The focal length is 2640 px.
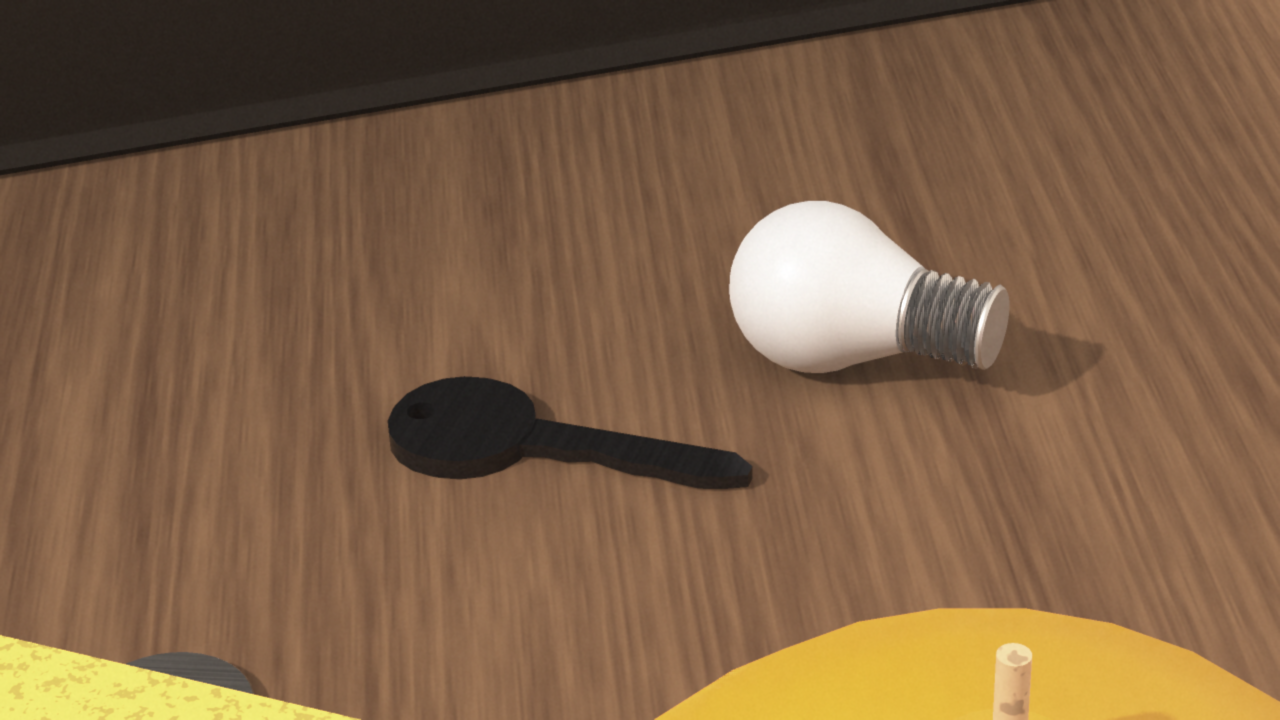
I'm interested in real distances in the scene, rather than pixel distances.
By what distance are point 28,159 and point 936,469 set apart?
0.533 ft

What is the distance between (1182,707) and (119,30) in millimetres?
255

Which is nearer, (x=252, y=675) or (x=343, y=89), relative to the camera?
(x=252, y=675)

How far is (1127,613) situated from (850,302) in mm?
59

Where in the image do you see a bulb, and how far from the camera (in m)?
[854,295], 0.354 m

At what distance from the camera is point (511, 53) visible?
437 millimetres

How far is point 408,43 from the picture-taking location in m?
0.428

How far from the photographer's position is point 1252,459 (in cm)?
34.9

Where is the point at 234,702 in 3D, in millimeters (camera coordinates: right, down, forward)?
(-42, 36, 276)

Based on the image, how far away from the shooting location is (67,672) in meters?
0.281

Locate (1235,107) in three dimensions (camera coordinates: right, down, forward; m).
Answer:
(0.097, -0.041, 0.429)

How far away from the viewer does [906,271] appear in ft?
1.170

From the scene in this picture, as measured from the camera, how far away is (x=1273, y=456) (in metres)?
0.349

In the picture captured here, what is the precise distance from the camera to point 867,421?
1.179 feet

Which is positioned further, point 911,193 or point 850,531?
point 911,193

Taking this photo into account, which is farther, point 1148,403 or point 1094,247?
point 1094,247

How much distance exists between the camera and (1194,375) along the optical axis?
366mm

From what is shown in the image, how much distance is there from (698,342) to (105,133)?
111 mm
